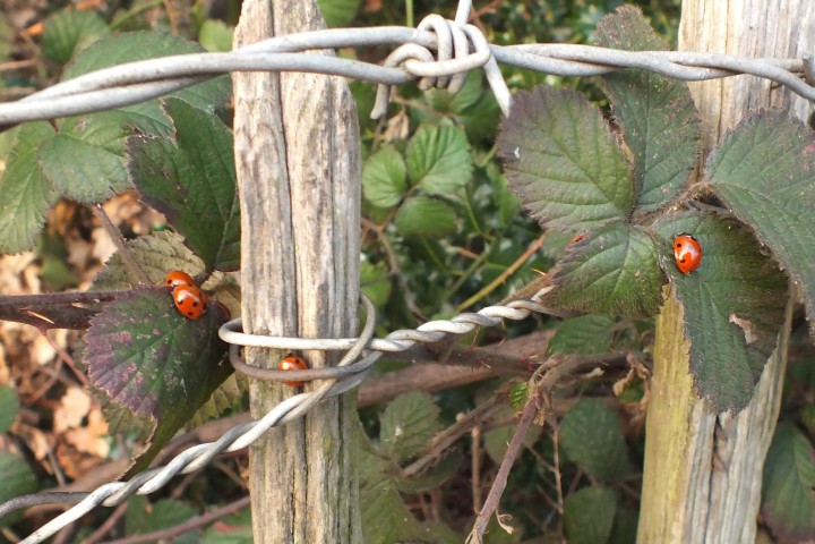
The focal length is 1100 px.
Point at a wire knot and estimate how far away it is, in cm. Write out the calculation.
Position in the image: (445, 61)
Endpoints: (385, 66), (491, 54)
Size in the image = sqrt((491 - 385)**2 + (66 - 54)**2) = 107 px
Actual size ~ 2.0 cm
Distance from the camera = focal length * actual size / size in the image = 1100 * 2.0 / 107 = 20.6 cm
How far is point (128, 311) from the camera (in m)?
0.216
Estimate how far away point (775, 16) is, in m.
0.240
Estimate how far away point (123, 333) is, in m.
0.213
